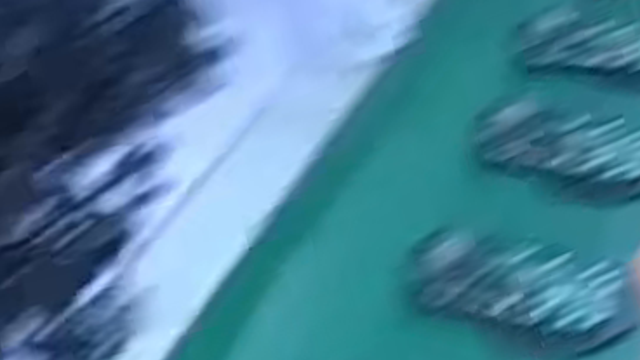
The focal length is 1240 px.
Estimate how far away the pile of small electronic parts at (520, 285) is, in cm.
62.6
